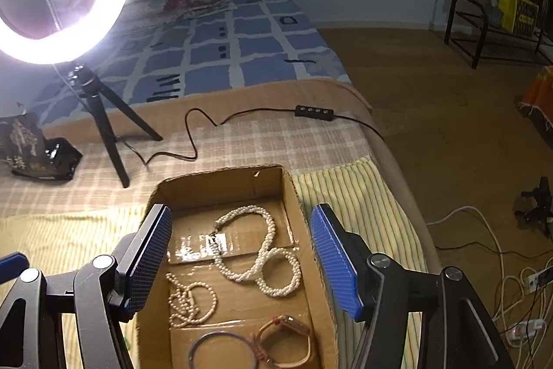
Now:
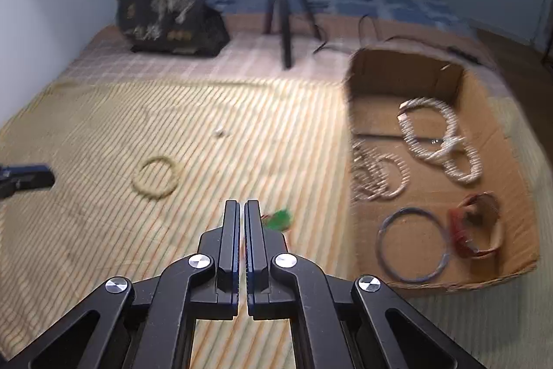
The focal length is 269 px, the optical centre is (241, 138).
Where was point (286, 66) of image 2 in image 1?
[124, 184]
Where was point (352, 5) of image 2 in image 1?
[203, 71]
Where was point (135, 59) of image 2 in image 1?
[14, 186]
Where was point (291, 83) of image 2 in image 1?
[122, 211]
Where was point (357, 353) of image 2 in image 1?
on the gripper
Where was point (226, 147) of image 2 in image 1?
hidden
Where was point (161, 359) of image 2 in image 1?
on the gripper
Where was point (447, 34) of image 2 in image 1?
[302, 84]
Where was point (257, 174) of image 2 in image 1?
hidden
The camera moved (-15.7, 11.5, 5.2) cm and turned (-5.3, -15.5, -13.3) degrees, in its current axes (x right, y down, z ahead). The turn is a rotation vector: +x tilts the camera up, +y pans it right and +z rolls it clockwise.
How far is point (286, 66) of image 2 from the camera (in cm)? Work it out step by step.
Match in image 1: (124, 184)
Lens distortion: too large to triangulate
Depth by eye ≈ 40.0 cm
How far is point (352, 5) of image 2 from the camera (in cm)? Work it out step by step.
Match in image 1: (203, 71)
Lens distortion: too large to triangulate
Depth by eye ≈ 59.2 cm
